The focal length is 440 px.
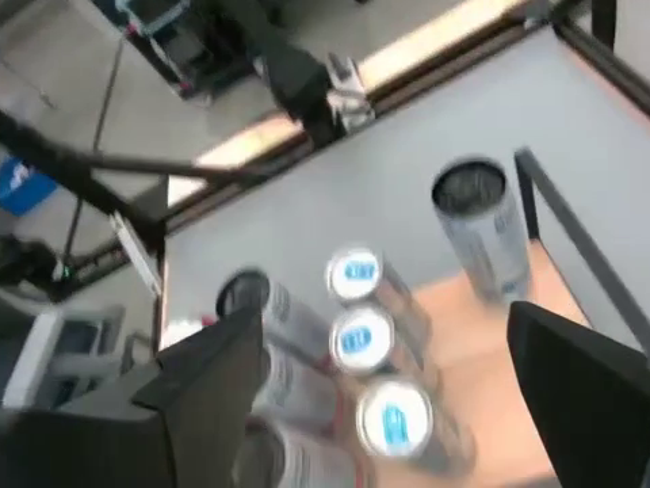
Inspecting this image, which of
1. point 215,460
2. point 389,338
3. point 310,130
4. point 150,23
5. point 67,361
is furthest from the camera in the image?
point 150,23

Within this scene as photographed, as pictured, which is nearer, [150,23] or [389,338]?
[389,338]

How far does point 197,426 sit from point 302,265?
54.6 centimetres

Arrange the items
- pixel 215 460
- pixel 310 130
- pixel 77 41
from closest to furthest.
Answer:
pixel 215 460, pixel 310 130, pixel 77 41

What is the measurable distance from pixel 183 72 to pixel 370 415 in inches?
115.41

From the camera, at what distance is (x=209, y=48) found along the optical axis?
2.74m

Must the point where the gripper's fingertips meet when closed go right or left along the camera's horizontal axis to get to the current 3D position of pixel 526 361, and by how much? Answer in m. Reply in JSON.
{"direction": "right", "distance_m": 0.031}

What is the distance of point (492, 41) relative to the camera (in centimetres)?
66.3

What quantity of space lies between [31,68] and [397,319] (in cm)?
608.5

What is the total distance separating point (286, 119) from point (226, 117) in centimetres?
195.1

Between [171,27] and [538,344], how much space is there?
2965 mm

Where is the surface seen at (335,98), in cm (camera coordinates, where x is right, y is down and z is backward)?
(1.7, -23.4, -70.5)

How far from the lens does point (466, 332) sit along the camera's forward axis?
1.378 ft

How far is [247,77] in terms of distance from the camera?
276.1cm

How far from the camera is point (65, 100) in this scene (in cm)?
409.0

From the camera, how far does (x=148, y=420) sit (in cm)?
5.5

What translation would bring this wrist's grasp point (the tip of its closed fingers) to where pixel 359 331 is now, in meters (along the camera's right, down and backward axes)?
(0.013, 0.046, -0.215)

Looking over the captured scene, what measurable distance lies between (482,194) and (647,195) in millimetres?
265

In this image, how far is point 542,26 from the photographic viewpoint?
63.0 centimetres

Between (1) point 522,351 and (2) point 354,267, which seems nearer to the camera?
(1) point 522,351

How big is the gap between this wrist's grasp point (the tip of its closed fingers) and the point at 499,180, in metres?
0.24

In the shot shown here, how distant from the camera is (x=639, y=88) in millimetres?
500

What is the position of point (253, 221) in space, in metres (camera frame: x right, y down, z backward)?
(-0.115, -0.036, -0.711)

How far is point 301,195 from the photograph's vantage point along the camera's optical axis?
2.255ft

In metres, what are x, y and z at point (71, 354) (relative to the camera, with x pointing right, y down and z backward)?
(-0.696, 0.303, -1.200)

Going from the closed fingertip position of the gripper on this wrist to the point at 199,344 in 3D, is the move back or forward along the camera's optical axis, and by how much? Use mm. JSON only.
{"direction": "back", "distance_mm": 30}

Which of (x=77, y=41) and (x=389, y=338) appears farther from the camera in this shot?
(x=77, y=41)
